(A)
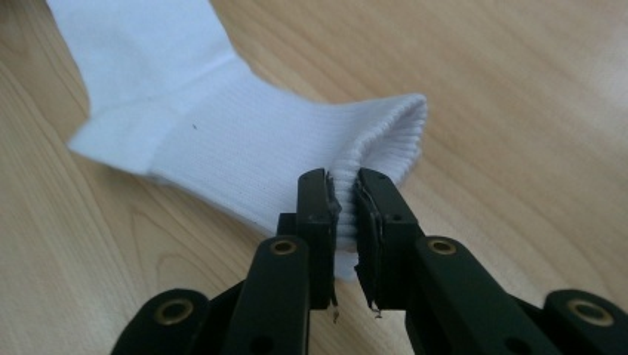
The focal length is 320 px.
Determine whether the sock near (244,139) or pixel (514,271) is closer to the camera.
pixel (514,271)
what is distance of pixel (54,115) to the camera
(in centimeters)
roughly 18.3 cm
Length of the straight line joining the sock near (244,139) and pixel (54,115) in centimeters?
roughly 11.7 cm
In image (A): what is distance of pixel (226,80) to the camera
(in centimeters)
roughly 18.0 cm
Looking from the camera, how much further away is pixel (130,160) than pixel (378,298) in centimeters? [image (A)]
roughly 6.9 cm
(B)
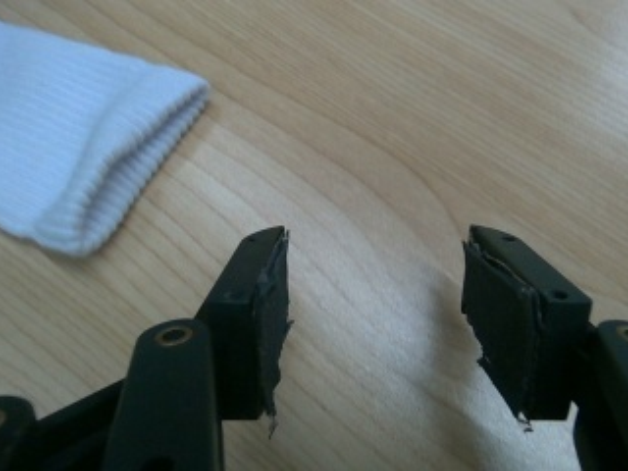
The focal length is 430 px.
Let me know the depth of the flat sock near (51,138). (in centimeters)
roughly 14.4 cm
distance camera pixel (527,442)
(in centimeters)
roughly 10.3 cm
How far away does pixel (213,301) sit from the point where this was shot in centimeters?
roughly 7.1 cm
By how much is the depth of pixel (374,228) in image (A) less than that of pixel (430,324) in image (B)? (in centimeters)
3.7 cm
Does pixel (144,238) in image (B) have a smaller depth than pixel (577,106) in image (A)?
yes
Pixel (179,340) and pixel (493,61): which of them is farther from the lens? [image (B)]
pixel (493,61)
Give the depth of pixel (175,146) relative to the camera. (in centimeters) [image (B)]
roughly 14.6 cm
